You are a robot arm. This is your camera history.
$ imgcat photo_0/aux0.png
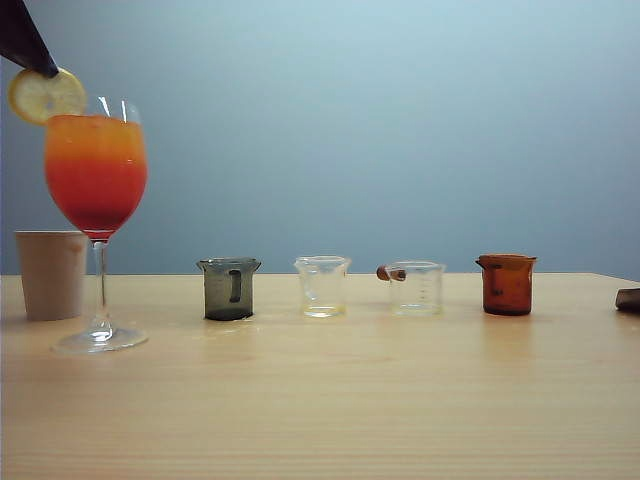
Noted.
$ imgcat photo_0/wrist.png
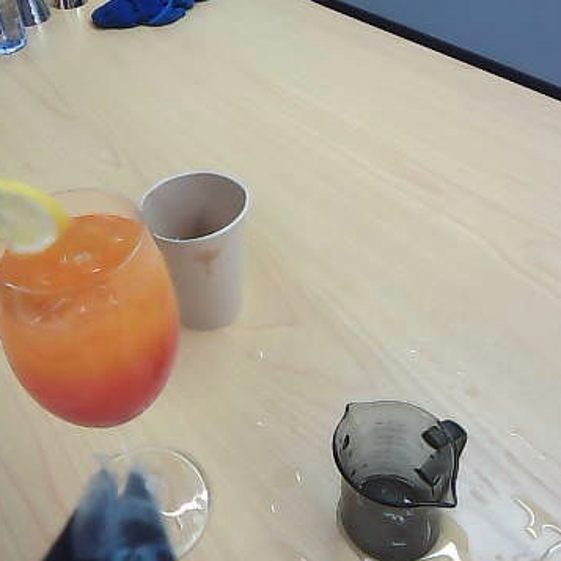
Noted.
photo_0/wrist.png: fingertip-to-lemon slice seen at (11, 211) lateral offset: 68 millimetres to the left
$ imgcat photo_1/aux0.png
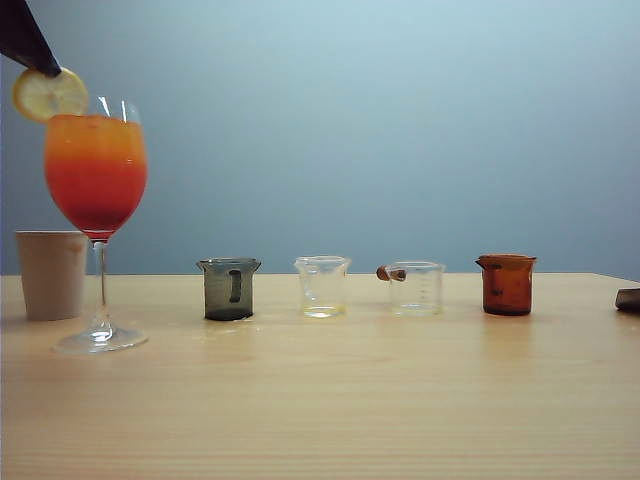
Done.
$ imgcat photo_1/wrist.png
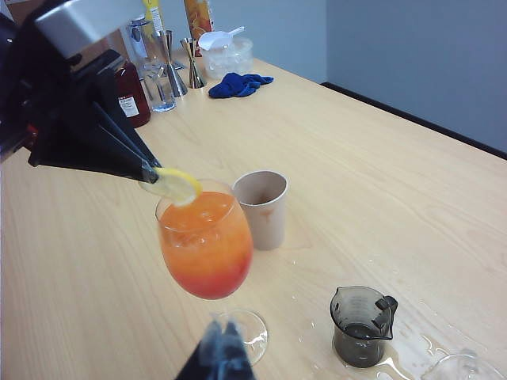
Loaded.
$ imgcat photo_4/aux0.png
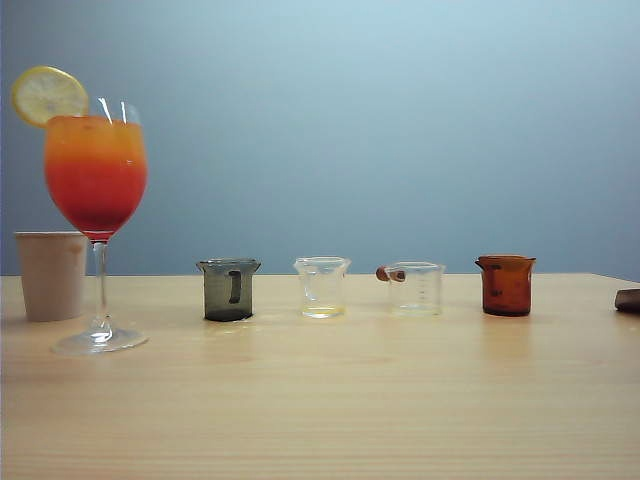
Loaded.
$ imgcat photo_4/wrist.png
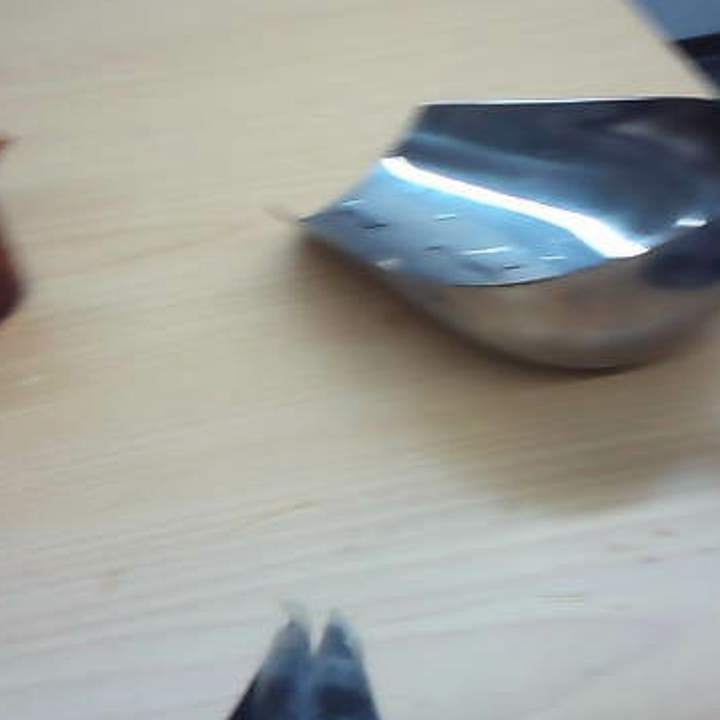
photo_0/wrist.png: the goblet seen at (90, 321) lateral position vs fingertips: 32 millimetres to the left
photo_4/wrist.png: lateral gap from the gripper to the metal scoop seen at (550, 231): 56 millimetres to the right
